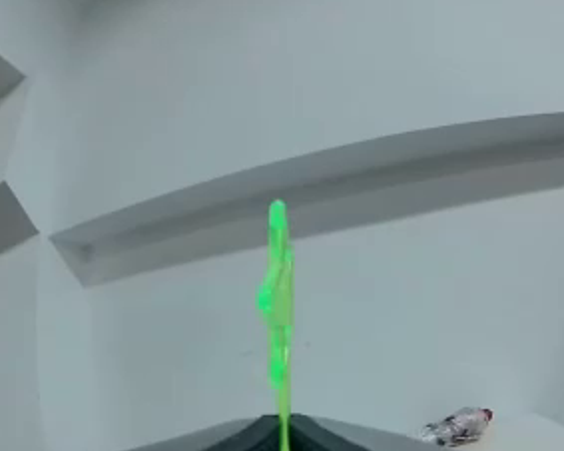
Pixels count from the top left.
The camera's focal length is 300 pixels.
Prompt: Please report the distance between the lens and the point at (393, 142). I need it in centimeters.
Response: 75.0 cm.

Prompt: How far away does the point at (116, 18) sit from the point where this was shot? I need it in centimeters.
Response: 128.6 cm.

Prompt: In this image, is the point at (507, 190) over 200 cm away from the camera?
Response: No.

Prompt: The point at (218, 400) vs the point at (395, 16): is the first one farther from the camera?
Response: No.

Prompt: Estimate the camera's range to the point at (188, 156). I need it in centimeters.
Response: 83.0 cm.

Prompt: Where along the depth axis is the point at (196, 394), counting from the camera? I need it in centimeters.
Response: 74.6 cm.

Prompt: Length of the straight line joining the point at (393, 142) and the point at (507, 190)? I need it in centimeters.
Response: 38.1 cm.

